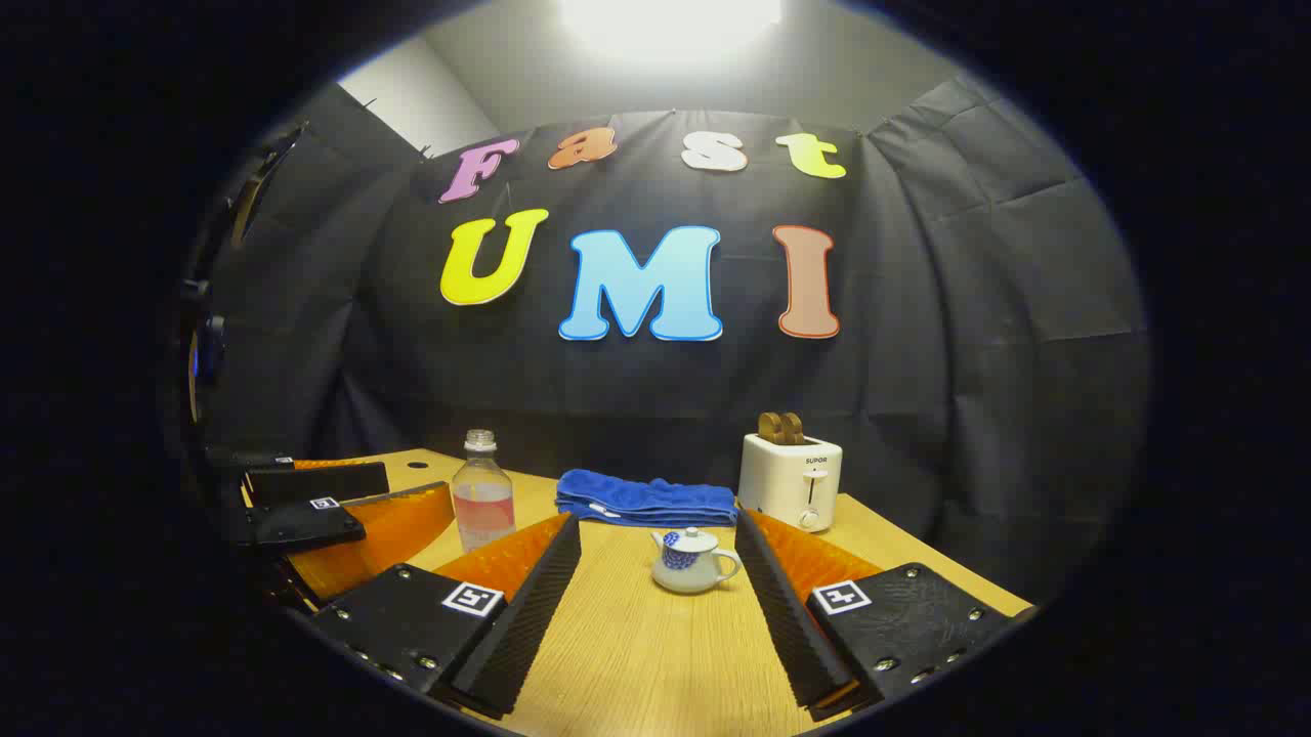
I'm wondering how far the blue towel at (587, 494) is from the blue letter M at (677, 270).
Approx. 0.553 metres
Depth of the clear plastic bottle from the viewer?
Approx. 0.250 metres
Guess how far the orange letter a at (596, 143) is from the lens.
Approx. 0.786 metres
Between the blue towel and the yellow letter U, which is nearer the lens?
The blue towel
